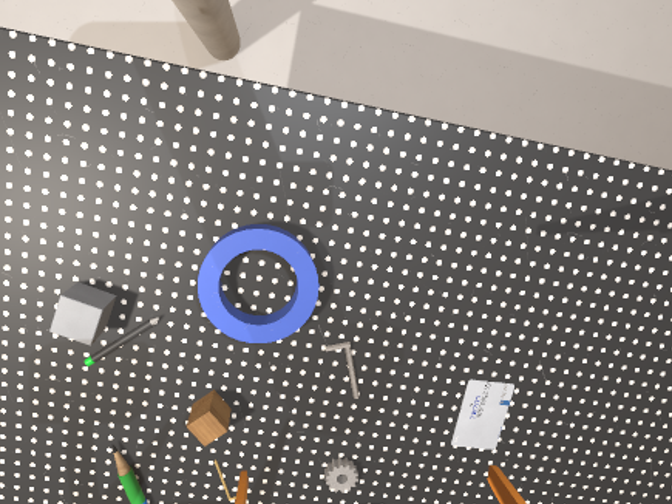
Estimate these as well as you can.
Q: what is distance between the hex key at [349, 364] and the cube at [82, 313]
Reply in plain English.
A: Somewhere around 26.7 centimeters.
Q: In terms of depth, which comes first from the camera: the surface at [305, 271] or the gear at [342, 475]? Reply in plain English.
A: It's the surface at [305, 271].
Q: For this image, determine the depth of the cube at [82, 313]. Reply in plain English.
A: Somewhere near 37.6 centimeters.
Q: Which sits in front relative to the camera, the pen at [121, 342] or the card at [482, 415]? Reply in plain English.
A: The pen is the nearer one.
